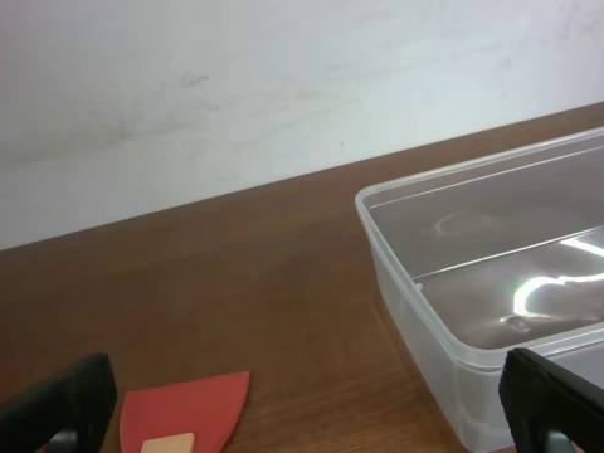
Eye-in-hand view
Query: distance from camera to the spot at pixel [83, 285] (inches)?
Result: approx. 19.0 in
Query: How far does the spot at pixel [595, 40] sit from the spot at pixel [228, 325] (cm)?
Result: approx. 68.1 cm
